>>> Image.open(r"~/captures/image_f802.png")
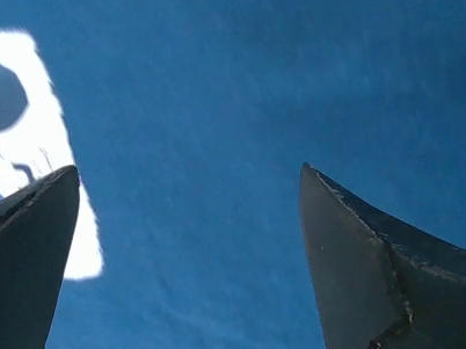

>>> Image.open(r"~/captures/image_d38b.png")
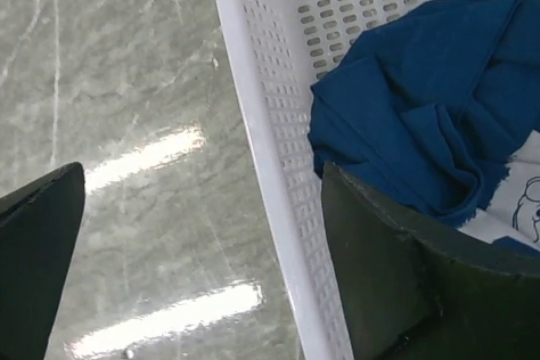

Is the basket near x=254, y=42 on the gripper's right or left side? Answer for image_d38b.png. right
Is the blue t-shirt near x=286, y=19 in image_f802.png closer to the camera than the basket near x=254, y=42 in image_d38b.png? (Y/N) Y
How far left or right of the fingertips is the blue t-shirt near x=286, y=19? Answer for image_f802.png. 4.4 centimetres to the right
